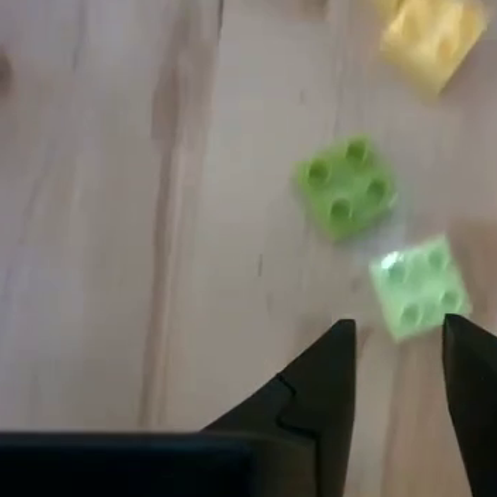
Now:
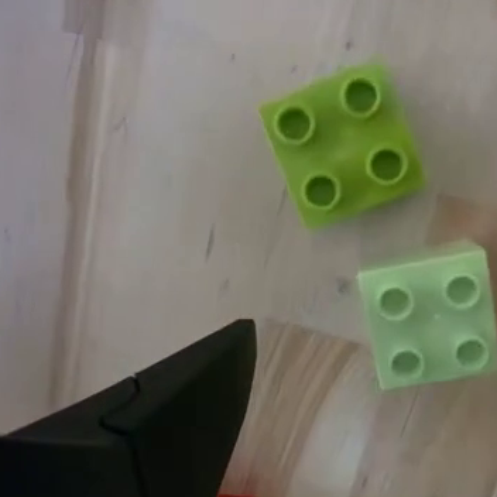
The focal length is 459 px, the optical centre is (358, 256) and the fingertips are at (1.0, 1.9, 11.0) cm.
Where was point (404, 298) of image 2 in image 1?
[403, 270]
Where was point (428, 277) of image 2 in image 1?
[415, 254]
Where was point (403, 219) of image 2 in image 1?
[388, 231]
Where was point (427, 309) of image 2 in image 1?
[418, 275]
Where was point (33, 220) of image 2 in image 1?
[128, 269]
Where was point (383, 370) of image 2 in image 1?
[396, 324]
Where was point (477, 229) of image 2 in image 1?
[437, 230]
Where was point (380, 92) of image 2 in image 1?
[367, 148]
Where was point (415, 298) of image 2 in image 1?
[410, 269]
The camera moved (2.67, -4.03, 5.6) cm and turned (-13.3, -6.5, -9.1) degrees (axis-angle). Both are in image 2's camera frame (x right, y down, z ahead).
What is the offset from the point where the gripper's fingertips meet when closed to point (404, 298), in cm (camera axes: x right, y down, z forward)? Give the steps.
Match in image 1: (403, 270)
Lens distortion: small
With the camera's turn undone = (403, 270) rotated by (13.3, 6.5, 9.1) degrees = (464, 173)
Disparity in y = 173 - 298 = -125 px
Pixels from centre = 173 - 256 = -83 px
Depth = (focal length * move down - pixels from centre * move ahead) / disparity = (459 * (-4.03) - (-83) * 5.6) / (-125) = (-1849.77 - (-464.8)) / (-125) = -1384.97 / (-125) = 11.1 cm
Right of the camera = (x - centre x) * depth / focal length = (404 - 358) * 11.1 / 459 = 1.1 cm
Down from the camera = (y - centre y) * depth / focal length = (298 - 256) * 11.1 / 459 = 1.0 cm
Offset = (right, down, depth) - fingertips = (1.1, 1.0, 11.1) - (1.0, 1.9, 11.0) = (0.1, -0.9, 0.1) cm
If I closed now, would that point be between the fingertips? yes
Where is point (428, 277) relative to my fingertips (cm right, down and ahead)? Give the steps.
Match in image 1: (415, 254)
Lens distortion: small
With the camera's turn undone = (415, 254) rotated by (13.3, 6.5, 9.1) degrees = (479, 158)
Disparity in y = 158 - 277 = -119 px
Pixels from centre = 158 - 256 = -98 px
Depth = (focal length * move down - pixels from centre * move ahead) / disparity = (459 * (-4.03) - (-98) * 5.6) / (-119) = (-1849.77 - (-548.8)) / (-119) = -1300.97 / (-119) = 10.9 cm
Right of the camera = (x - centre x) * depth / focal length = (428 - 358) * 10.9 / 459 = 1.7 cm
Down from the camera = (y - centre y) * depth / focal length = (277 - 256) * 10.9 / 459 = 0.5 cm
Offset = (right, down, depth) - fingertips = (1.7, 0.5, 10.9) - (1.0, 1.9, 11.0) = (0.7, -1.4, -0.1) cm
If I closed now, would that point be between the fingertips? maybe
